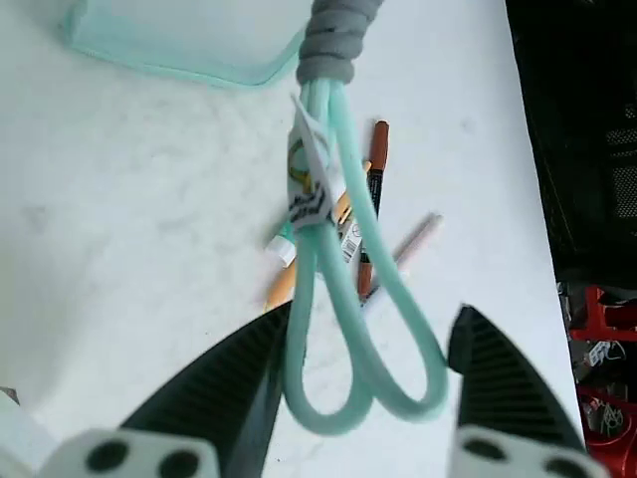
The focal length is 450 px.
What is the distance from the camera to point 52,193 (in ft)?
0.78

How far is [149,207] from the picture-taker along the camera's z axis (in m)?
0.26

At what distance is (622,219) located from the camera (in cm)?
57.0

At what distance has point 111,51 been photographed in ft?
0.84

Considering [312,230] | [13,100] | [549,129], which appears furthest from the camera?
[549,129]

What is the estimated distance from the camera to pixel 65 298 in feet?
0.78

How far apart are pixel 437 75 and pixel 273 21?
16.6 centimetres

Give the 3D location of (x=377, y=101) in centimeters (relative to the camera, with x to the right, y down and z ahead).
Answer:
(4.0, -11.3, 36.8)

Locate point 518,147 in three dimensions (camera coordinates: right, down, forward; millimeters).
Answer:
(201, -97, 478)

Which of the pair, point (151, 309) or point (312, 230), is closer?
point (312, 230)

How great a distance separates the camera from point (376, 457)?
14.08 inches

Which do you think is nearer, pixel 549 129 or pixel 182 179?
pixel 182 179

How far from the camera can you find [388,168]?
37.2 centimetres

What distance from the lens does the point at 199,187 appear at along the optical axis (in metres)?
0.28

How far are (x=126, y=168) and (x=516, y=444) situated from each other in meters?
0.24

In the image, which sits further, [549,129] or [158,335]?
[549,129]

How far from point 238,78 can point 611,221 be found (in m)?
0.52

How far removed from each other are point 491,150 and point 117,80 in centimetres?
34.3

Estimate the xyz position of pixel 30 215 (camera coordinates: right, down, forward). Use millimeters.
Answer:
(-153, -12, 231)

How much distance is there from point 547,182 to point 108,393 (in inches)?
23.53

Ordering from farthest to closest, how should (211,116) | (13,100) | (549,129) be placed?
(549,129)
(211,116)
(13,100)

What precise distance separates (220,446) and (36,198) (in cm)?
21.1

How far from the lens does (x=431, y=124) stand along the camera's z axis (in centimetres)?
40.3
